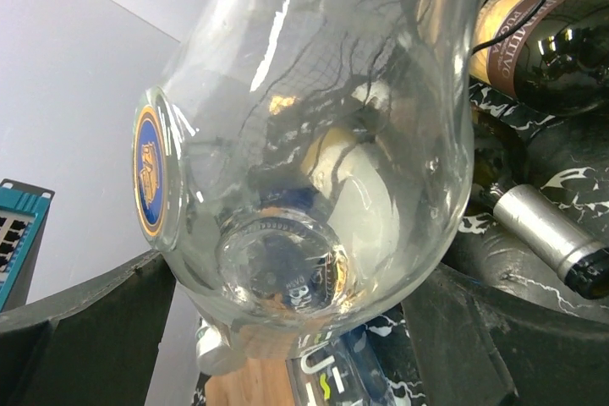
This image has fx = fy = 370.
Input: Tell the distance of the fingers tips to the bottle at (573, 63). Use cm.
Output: 21.4 cm
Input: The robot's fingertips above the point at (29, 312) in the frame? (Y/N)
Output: Y
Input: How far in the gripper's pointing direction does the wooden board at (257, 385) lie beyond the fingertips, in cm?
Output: 3.4 cm
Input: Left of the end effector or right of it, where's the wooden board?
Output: Left
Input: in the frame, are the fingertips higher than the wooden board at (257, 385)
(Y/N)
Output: Y
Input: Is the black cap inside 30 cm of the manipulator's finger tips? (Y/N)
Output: Y
